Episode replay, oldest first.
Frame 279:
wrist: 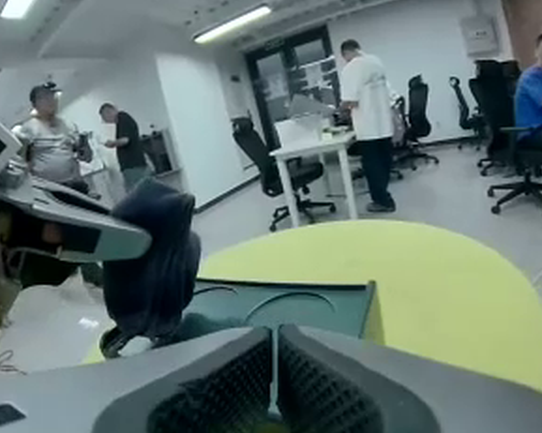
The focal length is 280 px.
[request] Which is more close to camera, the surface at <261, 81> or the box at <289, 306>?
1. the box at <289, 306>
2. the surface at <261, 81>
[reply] 1. the box at <289, 306>
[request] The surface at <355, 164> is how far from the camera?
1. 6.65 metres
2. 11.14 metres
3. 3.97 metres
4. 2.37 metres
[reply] 3. 3.97 metres
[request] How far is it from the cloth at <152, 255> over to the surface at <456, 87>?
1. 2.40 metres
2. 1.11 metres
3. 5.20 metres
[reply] 3. 5.20 metres
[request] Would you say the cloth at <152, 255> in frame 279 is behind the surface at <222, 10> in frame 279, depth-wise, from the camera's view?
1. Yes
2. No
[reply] 2. No
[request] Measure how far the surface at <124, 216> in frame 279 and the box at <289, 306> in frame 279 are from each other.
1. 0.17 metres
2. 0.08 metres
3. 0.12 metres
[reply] 1. 0.17 metres
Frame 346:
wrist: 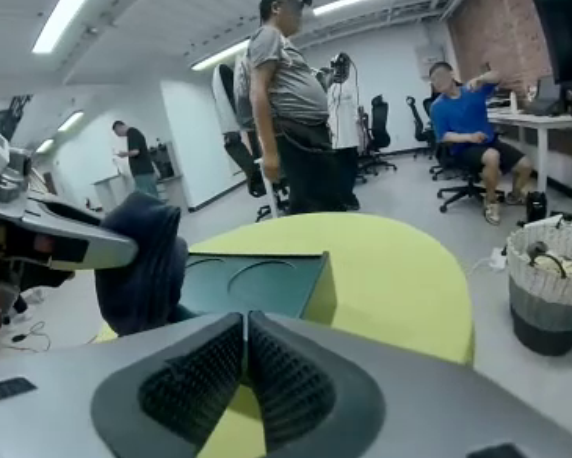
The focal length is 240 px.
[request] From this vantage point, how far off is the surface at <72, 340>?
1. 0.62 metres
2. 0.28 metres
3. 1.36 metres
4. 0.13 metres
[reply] 3. 1.36 metres
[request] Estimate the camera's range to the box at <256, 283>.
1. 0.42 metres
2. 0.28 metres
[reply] 2. 0.28 metres
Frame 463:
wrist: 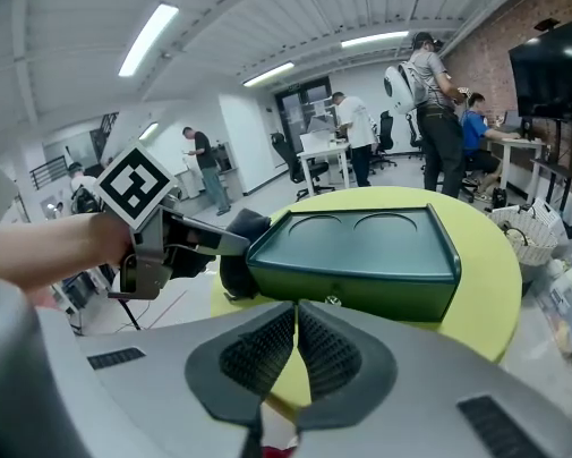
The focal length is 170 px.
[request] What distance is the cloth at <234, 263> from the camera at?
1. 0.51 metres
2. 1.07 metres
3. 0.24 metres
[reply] 3. 0.24 metres
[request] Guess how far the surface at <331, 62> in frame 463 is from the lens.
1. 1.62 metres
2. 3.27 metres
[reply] 2. 3.27 metres
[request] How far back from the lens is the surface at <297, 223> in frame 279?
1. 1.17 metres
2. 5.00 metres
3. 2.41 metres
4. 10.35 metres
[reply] 3. 2.41 metres
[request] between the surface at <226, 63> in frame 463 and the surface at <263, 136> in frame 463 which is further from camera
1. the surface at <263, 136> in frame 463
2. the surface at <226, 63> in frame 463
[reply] 1. the surface at <263, 136> in frame 463
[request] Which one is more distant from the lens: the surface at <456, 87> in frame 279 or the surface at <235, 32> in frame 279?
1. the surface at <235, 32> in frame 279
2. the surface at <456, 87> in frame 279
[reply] 1. the surface at <235, 32> in frame 279
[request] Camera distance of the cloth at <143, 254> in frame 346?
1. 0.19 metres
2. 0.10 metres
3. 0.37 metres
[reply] 1. 0.19 metres
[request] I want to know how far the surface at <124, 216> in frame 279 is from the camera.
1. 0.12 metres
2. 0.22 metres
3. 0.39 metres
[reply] 2. 0.22 metres
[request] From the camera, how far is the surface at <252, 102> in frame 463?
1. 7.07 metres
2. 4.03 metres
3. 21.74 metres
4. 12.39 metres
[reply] 2. 4.03 metres
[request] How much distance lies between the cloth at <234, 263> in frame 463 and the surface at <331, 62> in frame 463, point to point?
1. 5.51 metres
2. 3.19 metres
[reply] 1. 5.51 metres
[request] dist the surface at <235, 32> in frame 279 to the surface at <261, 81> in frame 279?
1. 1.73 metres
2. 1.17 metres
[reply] 2. 1.17 metres
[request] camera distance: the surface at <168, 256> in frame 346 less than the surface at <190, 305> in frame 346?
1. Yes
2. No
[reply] 1. Yes
